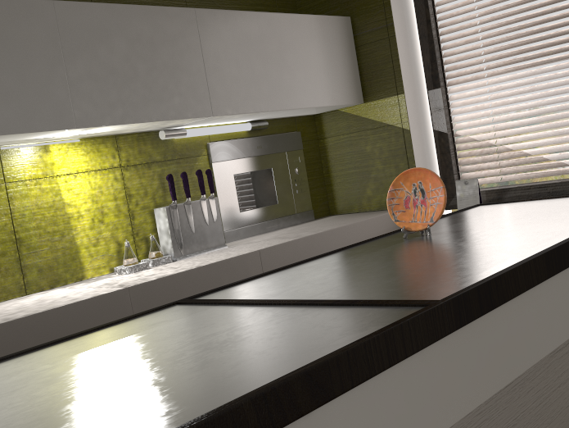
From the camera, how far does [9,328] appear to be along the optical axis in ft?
6.66

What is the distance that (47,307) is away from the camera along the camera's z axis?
7.19 feet

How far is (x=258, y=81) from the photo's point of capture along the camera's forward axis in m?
3.11

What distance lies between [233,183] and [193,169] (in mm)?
242

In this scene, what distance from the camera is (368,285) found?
1.45 metres

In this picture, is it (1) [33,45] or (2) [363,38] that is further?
(2) [363,38]

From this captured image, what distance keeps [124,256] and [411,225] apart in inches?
51.4

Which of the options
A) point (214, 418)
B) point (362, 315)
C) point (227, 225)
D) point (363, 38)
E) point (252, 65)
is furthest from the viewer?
point (363, 38)

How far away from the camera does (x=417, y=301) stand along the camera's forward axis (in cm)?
122

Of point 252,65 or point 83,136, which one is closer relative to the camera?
point 83,136

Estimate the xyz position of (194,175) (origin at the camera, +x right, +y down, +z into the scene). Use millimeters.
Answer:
(-404, -171, 3234)

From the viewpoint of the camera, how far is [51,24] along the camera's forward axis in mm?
2366

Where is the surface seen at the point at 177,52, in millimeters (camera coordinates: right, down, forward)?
(-412, -620, 2773)

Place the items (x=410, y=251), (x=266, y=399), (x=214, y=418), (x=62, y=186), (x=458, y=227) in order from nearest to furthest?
(x=214, y=418)
(x=266, y=399)
(x=410, y=251)
(x=458, y=227)
(x=62, y=186)

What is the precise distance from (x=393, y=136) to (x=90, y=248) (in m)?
1.62

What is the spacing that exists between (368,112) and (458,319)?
8.46 ft

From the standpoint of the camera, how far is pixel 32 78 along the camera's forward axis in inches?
90.3

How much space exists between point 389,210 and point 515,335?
82 centimetres

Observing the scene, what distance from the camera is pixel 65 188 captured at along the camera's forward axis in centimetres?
273

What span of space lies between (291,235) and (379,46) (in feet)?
3.56

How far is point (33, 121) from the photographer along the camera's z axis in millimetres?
2286

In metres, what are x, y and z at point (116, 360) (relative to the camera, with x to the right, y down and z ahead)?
(-0.27, 0.23, 1.14)
